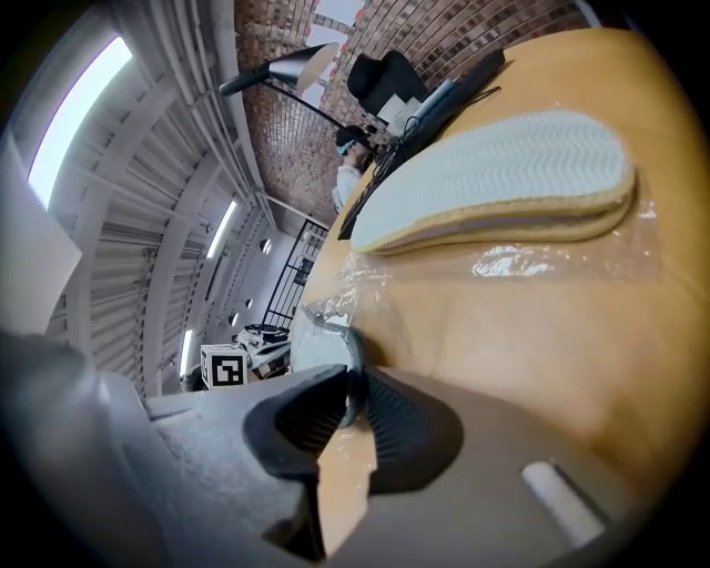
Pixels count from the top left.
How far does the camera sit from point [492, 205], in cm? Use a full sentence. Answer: The camera is separated from point [492, 205] by 6.8 cm.
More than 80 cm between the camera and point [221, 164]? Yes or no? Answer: Yes.
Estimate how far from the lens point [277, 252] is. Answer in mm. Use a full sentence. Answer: The z-distance from the camera to point [277, 252] is 4591 mm.
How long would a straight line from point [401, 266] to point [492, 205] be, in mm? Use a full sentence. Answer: A string stretched from point [401, 266] to point [492, 205] would measure 101 mm.
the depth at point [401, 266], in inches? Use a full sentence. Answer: The estimated depth of point [401, 266] from the camera is 6.4 in.
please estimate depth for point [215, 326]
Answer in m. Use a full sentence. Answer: Point [215, 326] lies at roughly 3.988 m from the camera.
